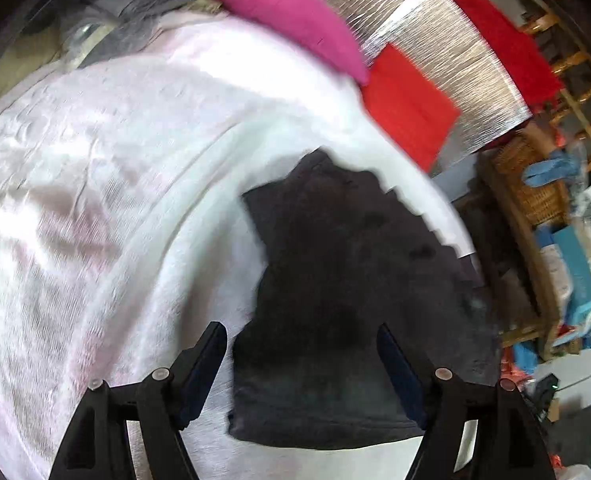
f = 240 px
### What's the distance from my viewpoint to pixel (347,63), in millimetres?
370mm or so.

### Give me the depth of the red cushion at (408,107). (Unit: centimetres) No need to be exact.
Close to 66cm.

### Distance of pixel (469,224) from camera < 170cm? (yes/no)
yes

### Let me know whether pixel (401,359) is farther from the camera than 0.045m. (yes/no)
yes

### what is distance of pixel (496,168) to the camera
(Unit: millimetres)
Roughly 698mm from the viewpoint.

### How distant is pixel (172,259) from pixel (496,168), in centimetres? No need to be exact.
Roughly 109cm in a straight line.

